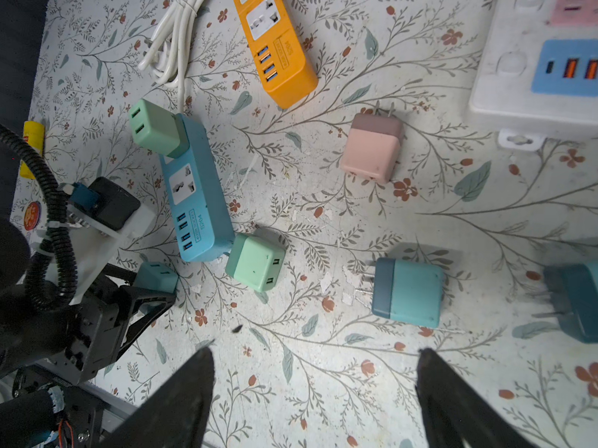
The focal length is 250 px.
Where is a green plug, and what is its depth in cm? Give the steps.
Location: (155, 125)
Opposite edges: (149, 149), (167, 110)
Apparent size = sqrt((167 - 149)^2 + (149 - 110)^2) = 43 px
True size: about 4.4 cm
Distance = focal length * true size / apparent size = 250 * 4.4 / 43 = 25.6 cm
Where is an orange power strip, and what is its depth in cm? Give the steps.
Location: (287, 75)
Opposite edges: (253, 57), (297, 37)
Apparent size = sqrt((297 - 253)^2 + (57 - 37)^2) = 48 px
True size: about 4.9 cm
Distance = focal length * true size / apparent size = 250 * 4.9 / 48 = 25.5 cm
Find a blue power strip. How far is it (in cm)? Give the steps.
Location: (203, 223)
Opposite edges: (168, 193), (220, 182)
Apparent size = sqrt((220 - 168)^2 + (193 - 182)^2) = 53 px
True size: about 5.7 cm
Distance = focal length * true size / apparent size = 250 * 5.7 / 53 = 26.9 cm
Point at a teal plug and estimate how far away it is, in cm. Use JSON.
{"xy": [407, 283], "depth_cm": 17.8}
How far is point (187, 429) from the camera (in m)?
0.08
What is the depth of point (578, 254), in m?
0.17
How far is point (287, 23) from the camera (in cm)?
24.3
